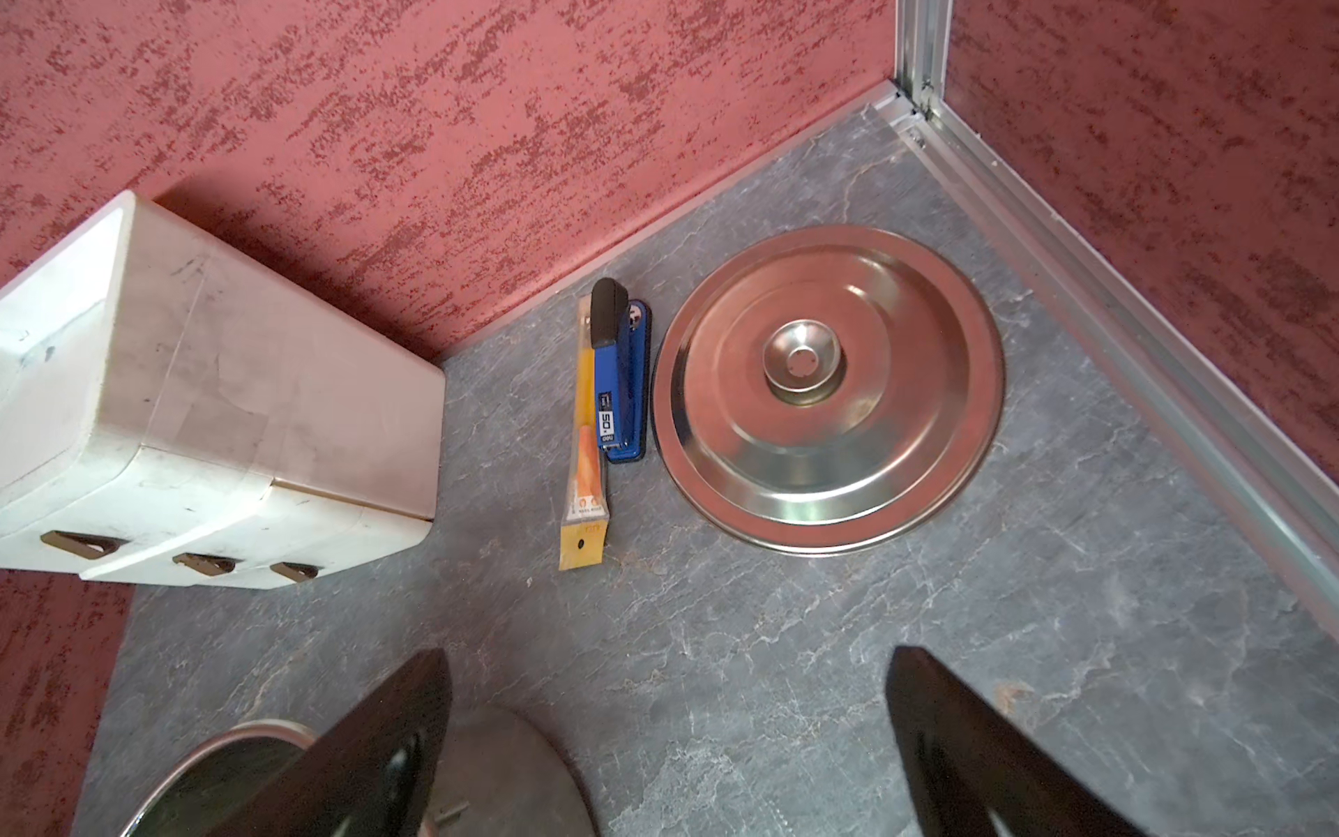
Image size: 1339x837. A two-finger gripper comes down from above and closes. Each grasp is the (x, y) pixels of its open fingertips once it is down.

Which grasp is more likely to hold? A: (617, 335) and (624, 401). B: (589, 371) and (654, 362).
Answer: B

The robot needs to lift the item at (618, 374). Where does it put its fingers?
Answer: [[570, 418], [650, 407]]

